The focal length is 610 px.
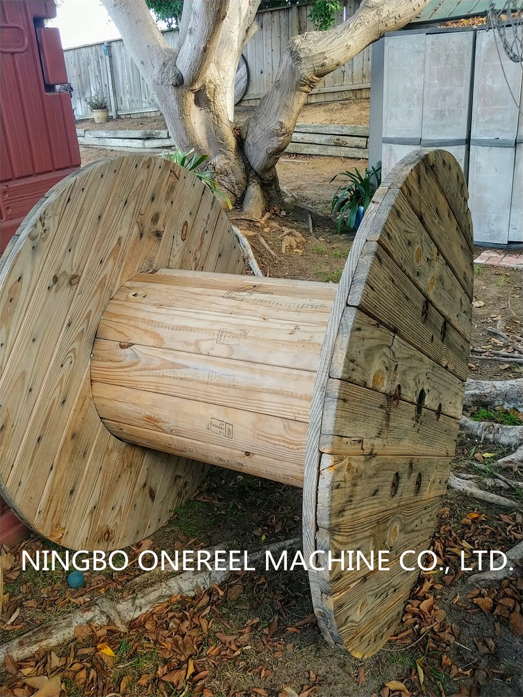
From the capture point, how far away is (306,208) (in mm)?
8641

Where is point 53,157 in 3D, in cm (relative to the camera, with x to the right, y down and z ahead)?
(-100, -92, 296)

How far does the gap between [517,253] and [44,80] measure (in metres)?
5.85

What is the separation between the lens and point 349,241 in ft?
25.1

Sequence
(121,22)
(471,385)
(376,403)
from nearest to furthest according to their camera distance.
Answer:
(376,403), (471,385), (121,22)

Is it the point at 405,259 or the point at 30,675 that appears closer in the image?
the point at 405,259

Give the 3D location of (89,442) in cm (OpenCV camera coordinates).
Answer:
(-66, 36, 234)

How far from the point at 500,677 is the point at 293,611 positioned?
29.9 inches

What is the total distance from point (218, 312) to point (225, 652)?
122cm

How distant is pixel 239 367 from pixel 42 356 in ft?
2.36

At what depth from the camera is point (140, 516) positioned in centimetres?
266

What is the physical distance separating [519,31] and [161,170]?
5986 millimetres

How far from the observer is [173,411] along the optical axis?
212 centimetres

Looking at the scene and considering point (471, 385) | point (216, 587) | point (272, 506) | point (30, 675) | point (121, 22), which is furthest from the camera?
point (121, 22)

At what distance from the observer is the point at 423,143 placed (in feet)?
25.0

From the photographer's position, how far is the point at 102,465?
95.3 inches

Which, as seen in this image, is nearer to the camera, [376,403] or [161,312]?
[376,403]

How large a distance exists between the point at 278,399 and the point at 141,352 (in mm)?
629

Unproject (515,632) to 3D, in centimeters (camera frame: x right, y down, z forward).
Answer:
(94, 105, 226)

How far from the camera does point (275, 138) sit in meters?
7.47

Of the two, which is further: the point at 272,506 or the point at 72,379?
the point at 272,506

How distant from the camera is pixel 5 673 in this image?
2092 mm

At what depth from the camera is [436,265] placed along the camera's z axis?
1.92 metres
